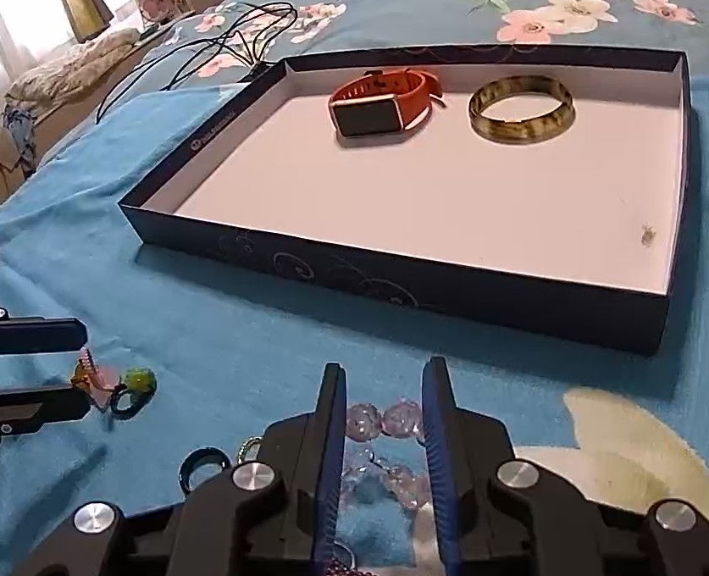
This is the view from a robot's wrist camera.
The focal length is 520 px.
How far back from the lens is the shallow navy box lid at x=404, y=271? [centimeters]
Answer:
19.1 cm
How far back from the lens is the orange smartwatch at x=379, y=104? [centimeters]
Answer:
28.8 cm
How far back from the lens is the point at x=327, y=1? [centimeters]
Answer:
95.3 cm
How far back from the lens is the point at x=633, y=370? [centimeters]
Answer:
15.6 cm
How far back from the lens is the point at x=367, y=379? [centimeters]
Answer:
19.2 cm
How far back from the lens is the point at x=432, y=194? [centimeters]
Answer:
25.2 cm
